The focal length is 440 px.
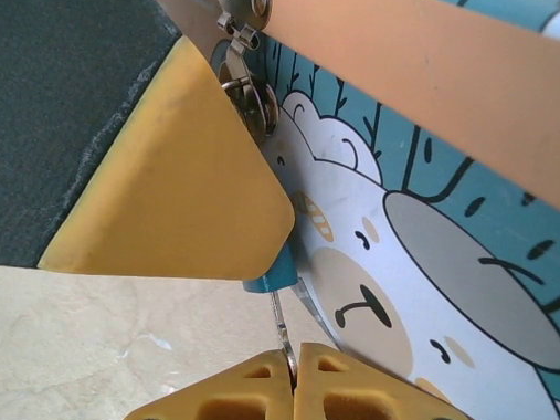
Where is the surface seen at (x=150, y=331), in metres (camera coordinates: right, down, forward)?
(-0.061, 0.057, 0.206)

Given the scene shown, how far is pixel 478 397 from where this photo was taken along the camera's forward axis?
0.062 metres

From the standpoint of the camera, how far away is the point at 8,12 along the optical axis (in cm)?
5.2

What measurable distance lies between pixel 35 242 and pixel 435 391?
0.063 metres

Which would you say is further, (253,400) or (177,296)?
(177,296)

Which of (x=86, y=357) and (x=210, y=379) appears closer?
(x=210, y=379)

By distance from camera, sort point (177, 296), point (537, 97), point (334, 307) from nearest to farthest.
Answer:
point (537, 97), point (334, 307), point (177, 296)

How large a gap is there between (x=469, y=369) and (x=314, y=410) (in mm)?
24

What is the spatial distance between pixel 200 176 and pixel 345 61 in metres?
0.028

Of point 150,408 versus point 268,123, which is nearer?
point 150,408

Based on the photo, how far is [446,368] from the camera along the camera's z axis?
66 millimetres

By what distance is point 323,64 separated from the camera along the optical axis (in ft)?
0.232

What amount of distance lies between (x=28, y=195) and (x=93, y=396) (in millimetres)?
179

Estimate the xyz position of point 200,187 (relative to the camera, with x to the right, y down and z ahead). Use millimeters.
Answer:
(-12, -3, 64)

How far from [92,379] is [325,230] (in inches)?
6.77

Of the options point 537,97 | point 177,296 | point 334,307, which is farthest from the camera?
point 177,296

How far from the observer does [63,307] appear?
9.12 inches

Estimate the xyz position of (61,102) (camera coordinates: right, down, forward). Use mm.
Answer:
(-26, -13, 53)

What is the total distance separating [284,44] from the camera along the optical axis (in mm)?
79

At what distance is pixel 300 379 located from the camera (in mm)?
76

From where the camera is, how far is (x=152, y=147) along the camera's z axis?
5.6 cm

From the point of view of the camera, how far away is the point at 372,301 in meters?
0.077

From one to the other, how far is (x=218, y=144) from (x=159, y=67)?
0.013 metres
